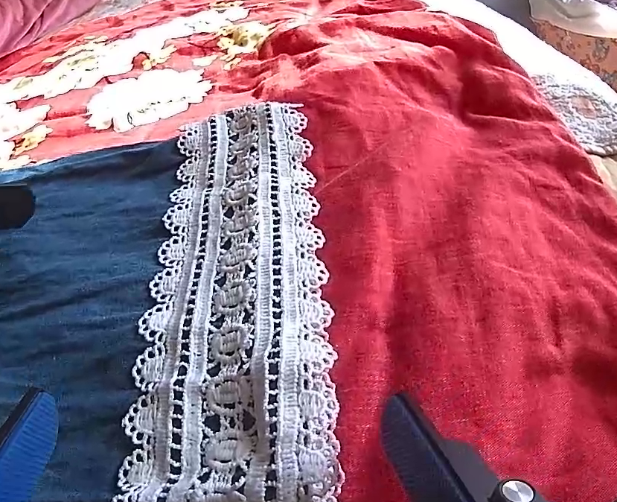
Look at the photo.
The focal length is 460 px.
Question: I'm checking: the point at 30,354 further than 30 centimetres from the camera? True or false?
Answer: False

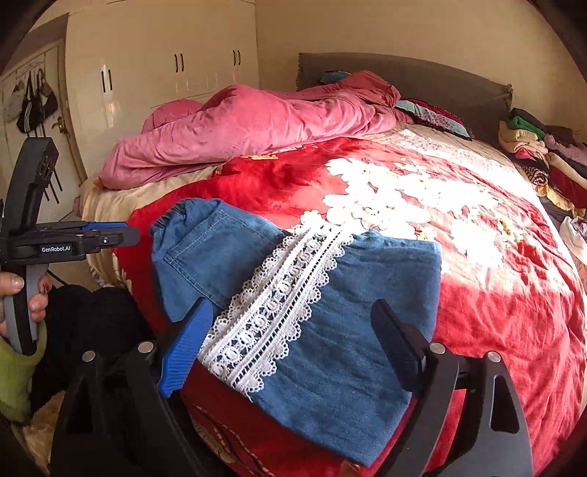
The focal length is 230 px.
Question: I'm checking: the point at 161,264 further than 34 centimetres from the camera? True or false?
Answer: False

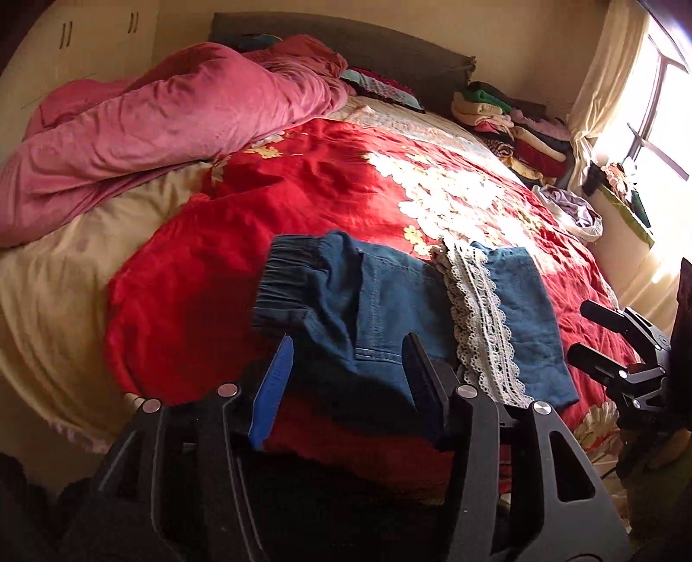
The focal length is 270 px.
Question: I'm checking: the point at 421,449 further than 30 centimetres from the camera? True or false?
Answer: False

